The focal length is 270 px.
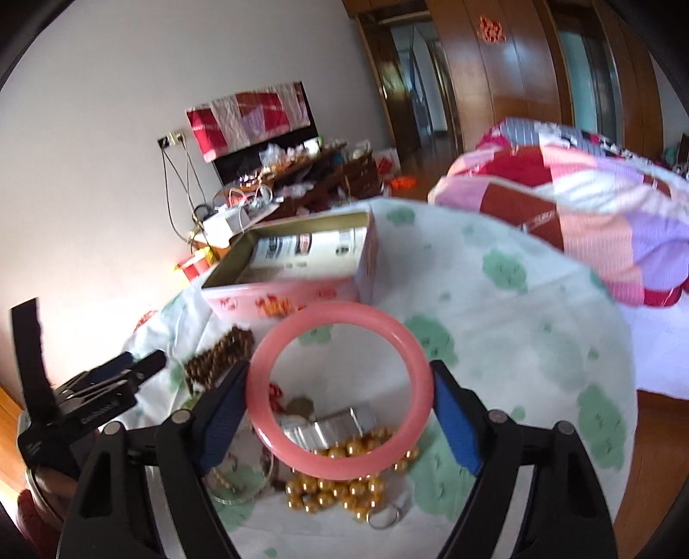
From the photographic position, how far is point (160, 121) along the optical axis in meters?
1.031

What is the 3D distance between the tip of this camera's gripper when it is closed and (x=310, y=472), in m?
0.057

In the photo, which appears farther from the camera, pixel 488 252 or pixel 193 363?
pixel 488 252

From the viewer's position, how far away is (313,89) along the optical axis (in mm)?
1768

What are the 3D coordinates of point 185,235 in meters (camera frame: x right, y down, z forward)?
(-0.899, -0.344, 1.370)

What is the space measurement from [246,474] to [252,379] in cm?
11.8

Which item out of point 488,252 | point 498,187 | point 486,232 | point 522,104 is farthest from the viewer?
point 522,104

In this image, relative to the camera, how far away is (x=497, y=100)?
1763mm

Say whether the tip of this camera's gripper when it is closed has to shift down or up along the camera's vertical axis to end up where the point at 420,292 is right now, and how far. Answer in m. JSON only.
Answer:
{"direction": "up", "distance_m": 0.038}

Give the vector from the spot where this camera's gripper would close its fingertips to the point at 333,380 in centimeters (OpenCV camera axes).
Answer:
(-0.3, 3.4, 7.8)

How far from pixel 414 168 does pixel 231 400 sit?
3.027 m

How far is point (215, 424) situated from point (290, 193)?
149.3cm

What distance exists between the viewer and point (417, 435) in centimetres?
8.8

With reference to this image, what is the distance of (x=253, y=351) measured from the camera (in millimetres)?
255

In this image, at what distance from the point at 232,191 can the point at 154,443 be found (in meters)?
1.593

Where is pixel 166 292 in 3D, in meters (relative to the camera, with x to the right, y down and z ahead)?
(-1.019, -0.007, 1.356)

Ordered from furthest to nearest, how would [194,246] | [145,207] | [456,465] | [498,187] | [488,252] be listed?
1. [194,246]
2. [145,207]
3. [498,187]
4. [488,252]
5. [456,465]

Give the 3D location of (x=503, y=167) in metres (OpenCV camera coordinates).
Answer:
(0.486, -0.365, 0.590)

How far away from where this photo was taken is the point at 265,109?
1366 mm

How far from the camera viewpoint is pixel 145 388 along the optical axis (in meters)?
0.240

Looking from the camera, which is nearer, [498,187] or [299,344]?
[299,344]

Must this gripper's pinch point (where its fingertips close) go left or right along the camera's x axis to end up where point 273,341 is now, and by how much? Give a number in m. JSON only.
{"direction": "left", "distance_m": 0.029}

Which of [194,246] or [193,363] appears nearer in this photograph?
[193,363]

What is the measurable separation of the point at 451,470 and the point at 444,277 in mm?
190

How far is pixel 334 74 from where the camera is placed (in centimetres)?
188.7

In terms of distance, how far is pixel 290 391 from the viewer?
0.686 feet

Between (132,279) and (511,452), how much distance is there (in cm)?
165.3
